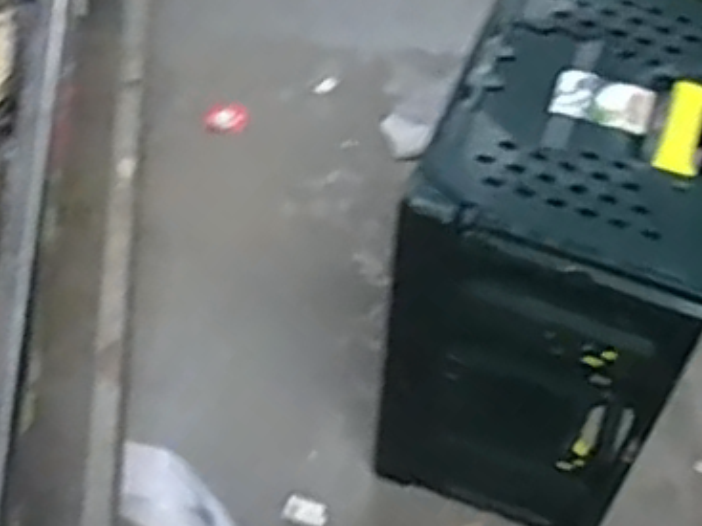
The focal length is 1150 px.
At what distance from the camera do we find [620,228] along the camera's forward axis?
3.534ft

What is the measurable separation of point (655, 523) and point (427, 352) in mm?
544

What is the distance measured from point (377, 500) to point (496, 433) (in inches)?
12.39

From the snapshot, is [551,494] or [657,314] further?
[551,494]

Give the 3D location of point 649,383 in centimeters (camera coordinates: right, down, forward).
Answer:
(31.5, 12.8, 119.8)

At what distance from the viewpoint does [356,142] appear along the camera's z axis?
2.053m

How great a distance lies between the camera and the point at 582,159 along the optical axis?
1.121 meters

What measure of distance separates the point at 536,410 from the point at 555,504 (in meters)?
0.240

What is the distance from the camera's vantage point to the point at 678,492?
1.656 meters

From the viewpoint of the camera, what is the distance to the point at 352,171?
6.567 ft

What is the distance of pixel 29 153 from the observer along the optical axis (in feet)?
2.557

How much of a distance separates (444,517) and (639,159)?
695 millimetres

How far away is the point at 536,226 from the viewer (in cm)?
107.3

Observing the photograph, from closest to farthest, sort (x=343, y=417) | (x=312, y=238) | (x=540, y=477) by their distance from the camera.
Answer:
1. (x=540, y=477)
2. (x=343, y=417)
3. (x=312, y=238)

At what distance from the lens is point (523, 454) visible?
1.414 metres

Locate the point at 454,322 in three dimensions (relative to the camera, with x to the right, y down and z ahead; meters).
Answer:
(0.111, 0.064, 1.228)

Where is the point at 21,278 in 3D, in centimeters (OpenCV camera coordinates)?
(-20.1, 0.9, 72.1)

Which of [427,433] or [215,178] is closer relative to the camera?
[427,433]

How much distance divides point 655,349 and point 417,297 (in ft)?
0.827

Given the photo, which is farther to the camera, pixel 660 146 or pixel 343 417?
pixel 343 417

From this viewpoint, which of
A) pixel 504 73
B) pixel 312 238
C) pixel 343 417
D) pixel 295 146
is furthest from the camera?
pixel 295 146

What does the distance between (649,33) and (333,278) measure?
2.738 ft

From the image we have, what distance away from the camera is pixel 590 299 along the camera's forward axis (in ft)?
3.585
